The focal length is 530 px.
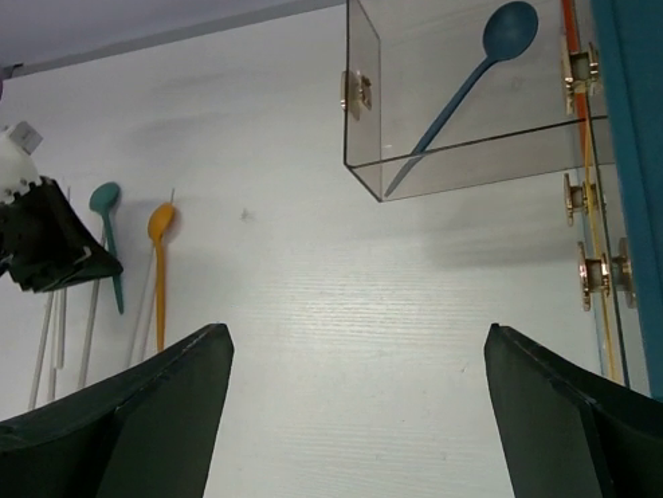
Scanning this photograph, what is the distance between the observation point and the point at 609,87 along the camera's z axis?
0.674ft

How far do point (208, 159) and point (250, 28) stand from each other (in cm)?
17.8

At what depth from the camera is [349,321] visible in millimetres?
471

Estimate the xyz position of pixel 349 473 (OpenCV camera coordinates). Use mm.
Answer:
(15, 183, 426)

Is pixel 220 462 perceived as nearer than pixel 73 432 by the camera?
No

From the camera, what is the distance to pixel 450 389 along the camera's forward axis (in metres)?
0.416

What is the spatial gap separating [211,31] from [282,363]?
444 mm

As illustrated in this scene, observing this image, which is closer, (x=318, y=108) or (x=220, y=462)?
(x=220, y=462)

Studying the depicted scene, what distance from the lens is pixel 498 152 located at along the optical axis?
1.114 ft

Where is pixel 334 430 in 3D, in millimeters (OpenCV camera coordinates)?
(3, 153, 442)

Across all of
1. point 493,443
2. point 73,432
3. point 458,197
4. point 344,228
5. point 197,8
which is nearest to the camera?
point 73,432

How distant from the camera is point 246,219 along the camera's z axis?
21.90 inches

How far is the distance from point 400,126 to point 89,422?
0.476 meters

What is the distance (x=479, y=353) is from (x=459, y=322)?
0.099ft

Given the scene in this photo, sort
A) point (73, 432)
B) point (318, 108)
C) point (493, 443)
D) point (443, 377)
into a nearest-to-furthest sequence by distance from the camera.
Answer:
point (73, 432) → point (493, 443) → point (443, 377) → point (318, 108)

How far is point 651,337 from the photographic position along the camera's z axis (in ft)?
0.556

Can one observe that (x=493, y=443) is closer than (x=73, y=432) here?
No

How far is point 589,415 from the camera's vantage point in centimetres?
8.0

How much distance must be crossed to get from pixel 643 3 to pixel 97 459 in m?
0.250

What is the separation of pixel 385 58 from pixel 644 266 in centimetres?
43.5

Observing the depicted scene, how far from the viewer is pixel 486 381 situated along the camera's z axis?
0.407m

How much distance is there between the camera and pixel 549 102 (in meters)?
0.466

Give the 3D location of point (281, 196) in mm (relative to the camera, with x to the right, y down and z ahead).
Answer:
(-51, -53, 548)
